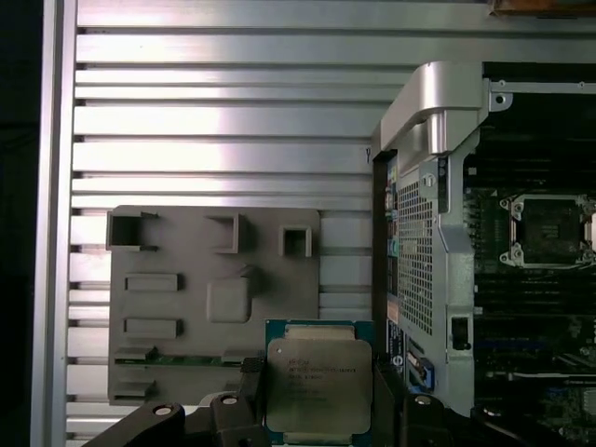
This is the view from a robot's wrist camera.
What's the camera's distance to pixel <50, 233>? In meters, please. The camera is 0.397 m from pixel <50, 233>.
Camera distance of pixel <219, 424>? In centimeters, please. I'd estimate 9.6 cm.
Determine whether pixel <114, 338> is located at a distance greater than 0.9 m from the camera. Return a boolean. false
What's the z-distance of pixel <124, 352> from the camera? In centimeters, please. The depth is 36.7 cm.
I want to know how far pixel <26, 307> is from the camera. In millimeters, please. About 1226 mm.
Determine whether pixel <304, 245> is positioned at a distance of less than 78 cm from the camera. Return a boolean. true
